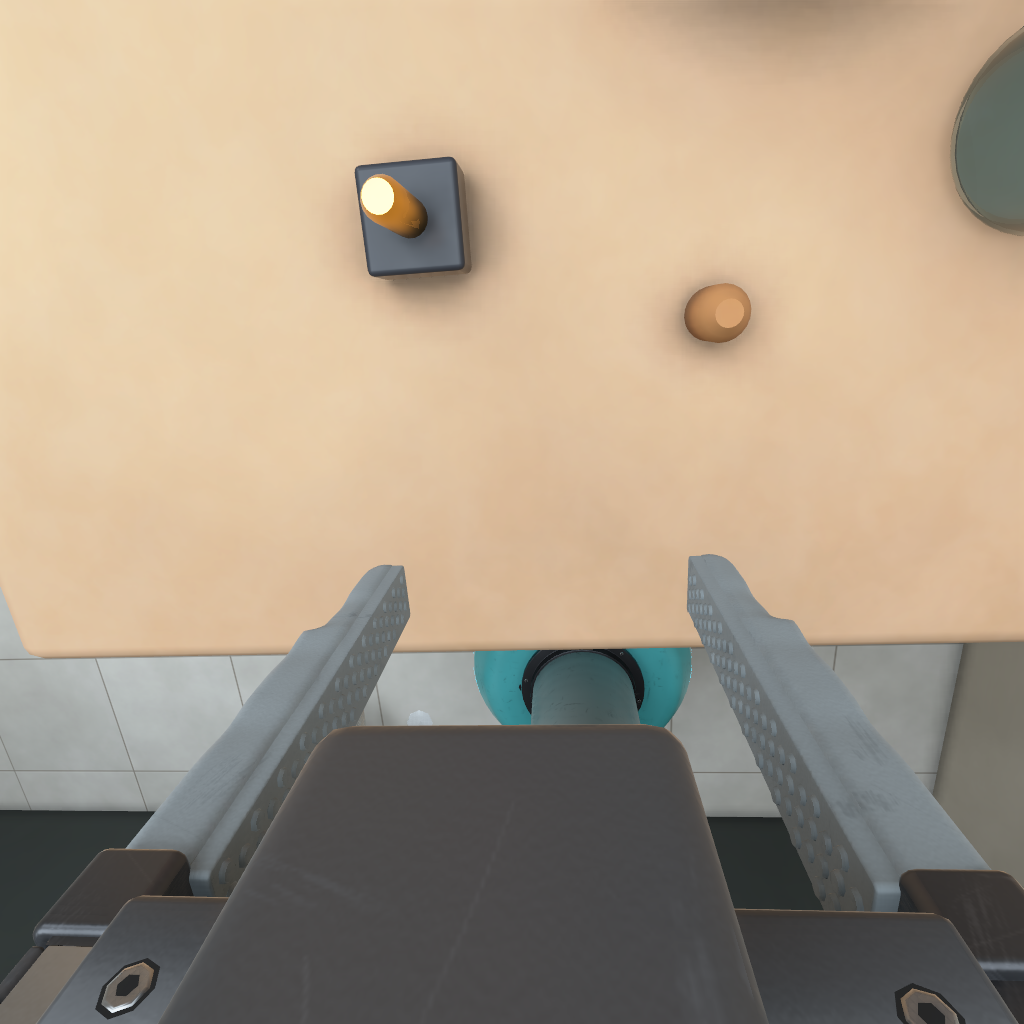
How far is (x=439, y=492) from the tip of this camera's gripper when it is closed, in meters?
0.27

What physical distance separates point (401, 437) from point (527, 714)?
26.03 inches

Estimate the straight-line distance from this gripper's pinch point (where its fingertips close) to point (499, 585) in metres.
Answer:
0.28

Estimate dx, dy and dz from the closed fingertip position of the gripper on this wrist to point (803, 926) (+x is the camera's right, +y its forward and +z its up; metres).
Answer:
(0.017, -0.115, -0.016)

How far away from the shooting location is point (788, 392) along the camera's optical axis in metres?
0.38

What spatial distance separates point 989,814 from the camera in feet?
3.97

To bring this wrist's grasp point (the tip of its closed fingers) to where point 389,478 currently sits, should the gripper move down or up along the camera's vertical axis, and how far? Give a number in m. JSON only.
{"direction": "up", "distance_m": 0.046}

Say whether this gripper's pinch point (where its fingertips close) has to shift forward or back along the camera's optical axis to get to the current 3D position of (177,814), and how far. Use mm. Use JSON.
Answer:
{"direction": "back", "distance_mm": 85}

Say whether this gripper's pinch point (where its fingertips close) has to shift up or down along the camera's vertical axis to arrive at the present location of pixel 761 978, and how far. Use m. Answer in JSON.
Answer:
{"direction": "down", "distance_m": 0.018}

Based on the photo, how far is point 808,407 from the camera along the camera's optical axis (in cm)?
38.4

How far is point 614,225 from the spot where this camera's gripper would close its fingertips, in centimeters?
28.3

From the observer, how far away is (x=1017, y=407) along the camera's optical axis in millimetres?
375

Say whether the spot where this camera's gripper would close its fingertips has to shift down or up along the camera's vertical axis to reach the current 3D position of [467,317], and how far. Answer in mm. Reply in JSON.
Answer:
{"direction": "up", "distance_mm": 151}

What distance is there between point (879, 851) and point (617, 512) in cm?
35.1

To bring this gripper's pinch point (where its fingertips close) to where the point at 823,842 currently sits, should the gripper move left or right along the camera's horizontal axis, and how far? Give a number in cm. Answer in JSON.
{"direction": "right", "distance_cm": 3.3}

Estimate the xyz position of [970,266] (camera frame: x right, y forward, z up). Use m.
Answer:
(0.281, 0.351, 0.150)

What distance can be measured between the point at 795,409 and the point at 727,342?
66 millimetres

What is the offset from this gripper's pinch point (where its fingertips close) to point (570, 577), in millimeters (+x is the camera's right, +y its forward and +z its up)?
(35, 270, -28)

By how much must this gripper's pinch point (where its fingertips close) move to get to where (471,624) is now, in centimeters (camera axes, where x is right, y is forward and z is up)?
(-4.2, 29.0, -6.8)

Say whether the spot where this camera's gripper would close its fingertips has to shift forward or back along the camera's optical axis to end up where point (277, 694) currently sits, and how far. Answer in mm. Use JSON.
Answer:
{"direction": "back", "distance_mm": 58}
